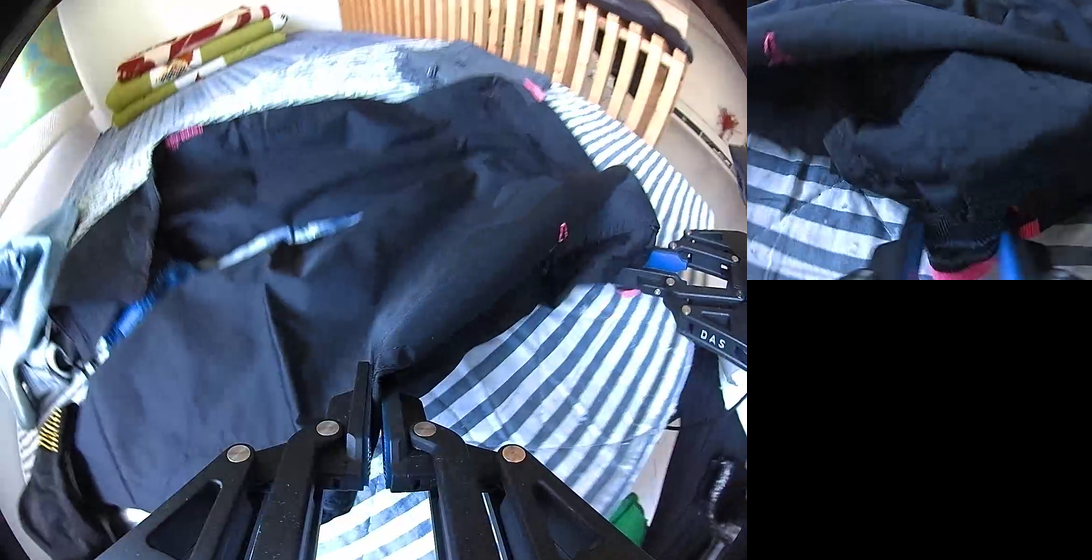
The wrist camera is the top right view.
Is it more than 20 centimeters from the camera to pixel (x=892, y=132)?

no

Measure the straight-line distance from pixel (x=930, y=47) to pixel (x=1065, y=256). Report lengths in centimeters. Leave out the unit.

11.7

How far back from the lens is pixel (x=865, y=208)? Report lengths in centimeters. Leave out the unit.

16.9

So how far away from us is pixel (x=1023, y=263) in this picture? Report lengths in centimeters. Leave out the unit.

8.2

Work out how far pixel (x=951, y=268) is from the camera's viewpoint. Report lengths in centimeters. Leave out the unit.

11.2

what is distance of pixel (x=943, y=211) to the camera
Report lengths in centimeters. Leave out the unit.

11.0

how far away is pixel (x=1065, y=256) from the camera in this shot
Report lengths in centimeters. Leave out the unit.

14.0

